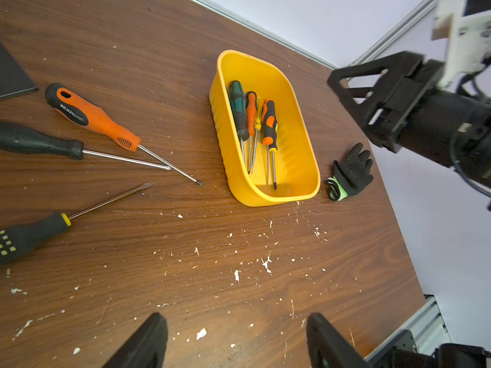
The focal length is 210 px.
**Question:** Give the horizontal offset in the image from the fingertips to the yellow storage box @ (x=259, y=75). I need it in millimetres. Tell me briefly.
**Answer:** It comes to 48 millimeters right.

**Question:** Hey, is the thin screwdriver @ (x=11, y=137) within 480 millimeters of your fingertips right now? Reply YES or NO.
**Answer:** YES

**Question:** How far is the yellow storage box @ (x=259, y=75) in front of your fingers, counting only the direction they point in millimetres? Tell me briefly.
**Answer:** Still 387 millimeters.

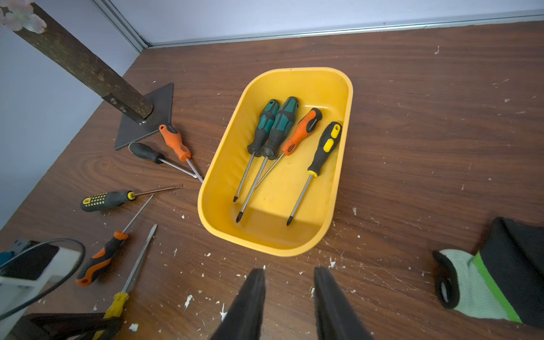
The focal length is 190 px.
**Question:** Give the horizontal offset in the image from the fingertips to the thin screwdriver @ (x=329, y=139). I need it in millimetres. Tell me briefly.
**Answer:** It comes to 63 millimeters right.

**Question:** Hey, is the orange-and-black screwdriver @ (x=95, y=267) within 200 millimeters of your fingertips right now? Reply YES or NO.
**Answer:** NO

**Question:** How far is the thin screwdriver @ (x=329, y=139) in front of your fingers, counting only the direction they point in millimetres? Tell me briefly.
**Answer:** Still 204 millimeters.

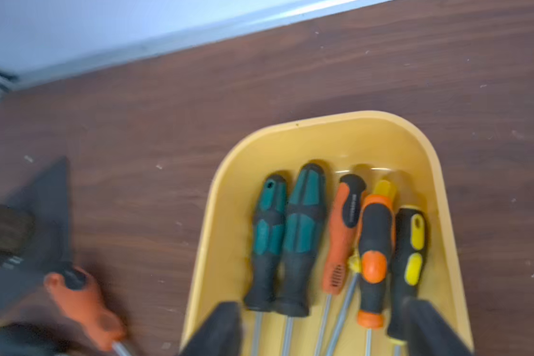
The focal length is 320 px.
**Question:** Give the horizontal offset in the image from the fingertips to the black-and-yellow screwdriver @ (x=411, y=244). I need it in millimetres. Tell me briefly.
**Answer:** It comes to 63 millimeters right.

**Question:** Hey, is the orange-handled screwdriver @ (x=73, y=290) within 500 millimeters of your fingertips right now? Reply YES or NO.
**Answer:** YES

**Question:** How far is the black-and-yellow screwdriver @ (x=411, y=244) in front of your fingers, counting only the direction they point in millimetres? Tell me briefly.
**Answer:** Still 106 millimeters.

